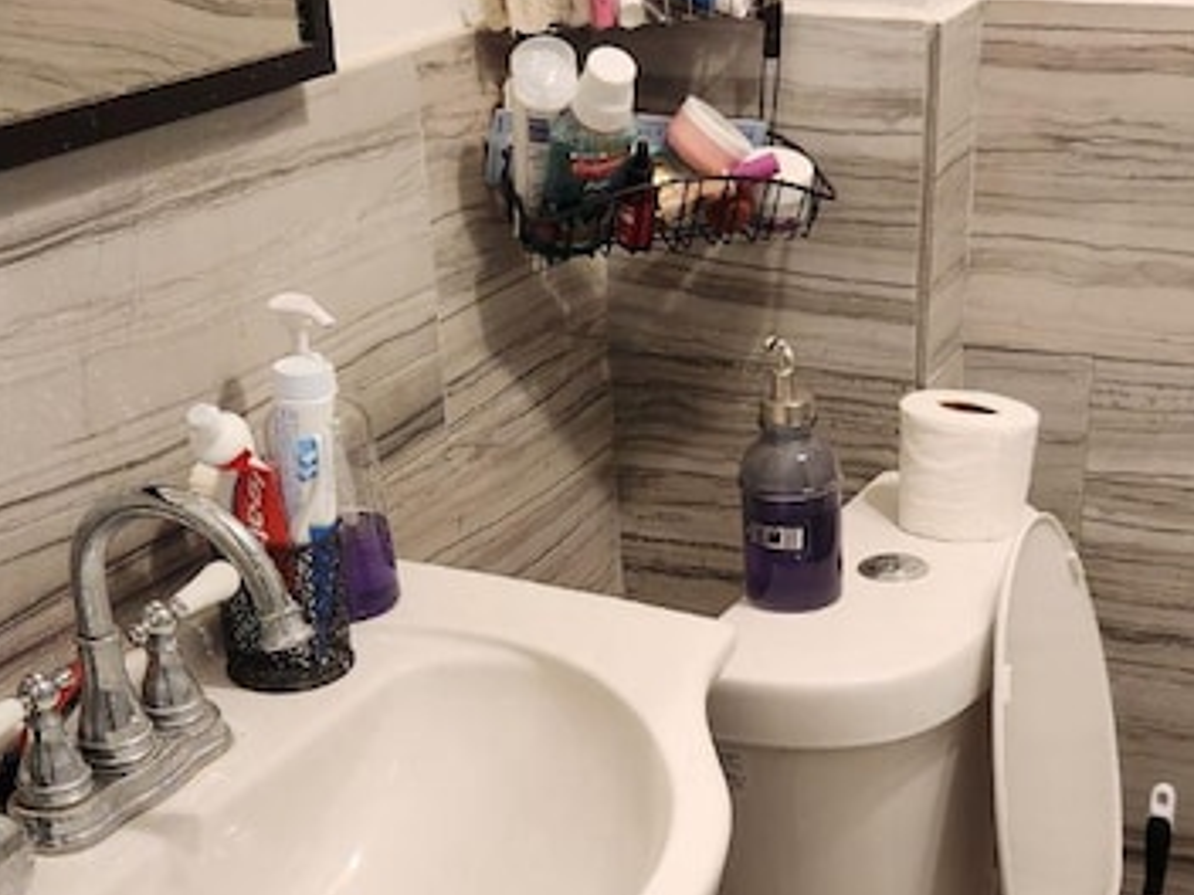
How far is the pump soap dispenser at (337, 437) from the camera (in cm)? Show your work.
Edges: (284, 293), (360, 625)
Actual size ≈ 23.2 cm
Apparent size = sqrt((360 - 284)^2 + (625 - 293)^2) = 341 px
Focal length ≈ 1890 px
Depth = focal length * actual size / apparent size = 1890 * 23.2 / 341 = 128.6 cm
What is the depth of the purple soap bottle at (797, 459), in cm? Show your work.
Edges: (783, 339), (783, 614)
Actual size ≈ 21.6 cm
Apparent size = 614 - 339 = 275 px
Depth = focal length * actual size / apparent size = 1890 * 21.6 / 275 = 148.5 cm
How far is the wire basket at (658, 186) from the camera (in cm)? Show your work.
Edges: (489, 186), (834, 197)
Actual size ≈ 28.6 cm
Apparent size = sqrt((834 - 489)^2 + (197 - 186)^2) = 345 px
Depth = focal length * actual size / apparent size = 1890 * 28.6 / 345 = 156.7 cm
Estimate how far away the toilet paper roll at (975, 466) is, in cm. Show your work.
Edges: (967, 390), (967, 544)
Actual size ≈ 12.8 cm
Apparent size = 544 - 390 = 154 px
Depth = focal length * actual size / apparent size = 1890 * 12.8 / 154 = 157.1 cm
